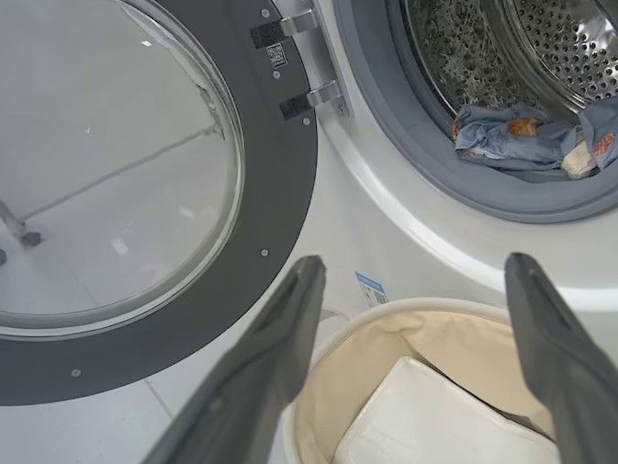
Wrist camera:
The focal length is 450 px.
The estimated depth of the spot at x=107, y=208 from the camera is 45.3 centimetres.
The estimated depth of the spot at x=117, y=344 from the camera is 48.2 centimetres.
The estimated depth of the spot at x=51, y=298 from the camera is 46.6 centimetres.
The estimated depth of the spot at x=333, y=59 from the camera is 45.8 centimetres.
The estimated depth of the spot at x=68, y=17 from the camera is 37.9 centimetres.
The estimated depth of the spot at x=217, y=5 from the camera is 40.1 centimetres.
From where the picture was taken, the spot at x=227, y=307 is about 50.5 centimetres away.
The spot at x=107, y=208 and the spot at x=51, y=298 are 9.5 centimetres apart.
